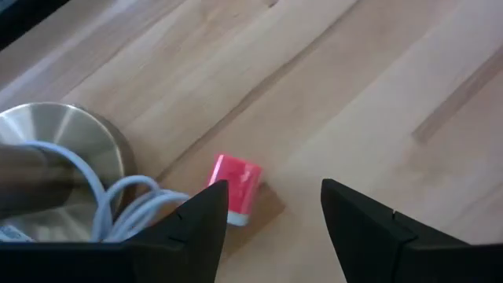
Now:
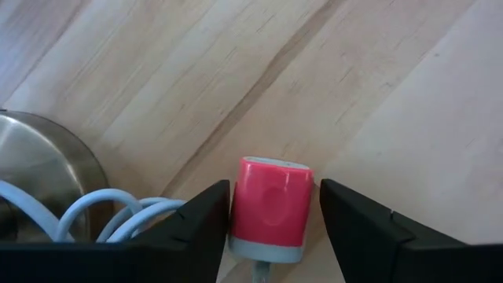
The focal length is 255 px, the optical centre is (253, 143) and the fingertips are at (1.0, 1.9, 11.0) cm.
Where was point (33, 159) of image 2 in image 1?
[89, 138]
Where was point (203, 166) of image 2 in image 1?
[193, 159]
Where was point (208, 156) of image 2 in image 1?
[197, 152]
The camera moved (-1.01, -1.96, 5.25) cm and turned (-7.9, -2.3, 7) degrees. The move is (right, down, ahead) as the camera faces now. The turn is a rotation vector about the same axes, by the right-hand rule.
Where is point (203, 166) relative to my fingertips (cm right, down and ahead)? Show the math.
In image 1: (193, 159)
Lens distortion: small
Without the rotation = (193, 159) rotated by (7.9, 2.3, -7) degrees = (204, 130)
Shift in y = 130 - 166 = -36 px
Pixels from centre = 130 - 143 = -13 px
Depth = (focal length * move down - pixels from centre * move ahead) / shift = (255 * (-1.96) - (-13) * 5.25) / (-36) = (-499.8 - (-68.25)) / (-36) = -431.55 / (-36) = 12.0 cm
Right of the camera = (x - centre x) * depth / focal length = (203 - 253) * 12.0 / 255 = -2.4 cm
Down from the camera = (y - centre y) * depth / focal length = (166 - 143) * 12.0 / 255 = 1.1 cm
Offset = (right, down, depth) - fingertips = (-2.4, 1.1, 12.0) - (1.0, 1.9, 11.0) = (-3.4, -0.8, 1.0) cm
If I closed now, would that point be between the fingertips? maybe
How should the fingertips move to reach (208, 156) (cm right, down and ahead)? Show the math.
In image 1: (197, 152)
Lens distortion: small
Without the rotation = (197, 152) rotated by (7.9, 2.3, -7) degrees = (207, 123)
Shift in y = 123 - 156 = -33 px
Pixels from centre = 123 - 143 = -20 px
Depth = (focal length * move down - pixels from centre * move ahead) / shift = (255 * (-1.96) - (-20) * 5.25) / (-33) = (-499.8 - (-105)) / (-33) = -394.8 / (-33) = 12.0 cm
Right of the camera = (x - centre x) * depth / focal length = (208 - 253) * 12.0 / 255 = -2.1 cm
Down from the camera = (y - centre y) * depth / focal length = (156 - 143) * 12.0 / 255 = 0.6 cm
Offset = (right, down, depth) - fingertips = (-2.1, 0.6, 12.0) - (1.0, 1.9, 11.0) = (-3.1, -1.3, 1.0) cm
If I closed now, would that point be between the fingertips? maybe
